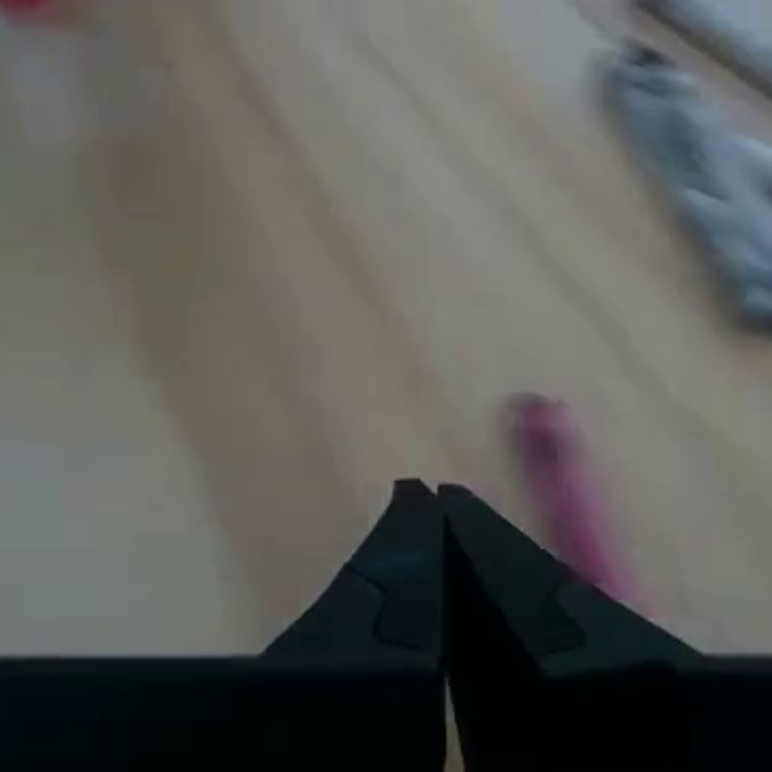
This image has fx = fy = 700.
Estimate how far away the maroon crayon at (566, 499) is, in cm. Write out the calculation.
Real span ≈ 1.0 cm
Endpoints: (539, 509), (589, 491)
Span in the image = sqrt((589 - 539)^2 + (509 - 491)^2) = 53 px
Distance from the camera = focal length * real span / span in the image = 700 * 1.0 / 53 = 13.2 cm
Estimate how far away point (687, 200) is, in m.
0.151
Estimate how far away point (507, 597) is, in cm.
6.9
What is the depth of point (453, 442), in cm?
13.7
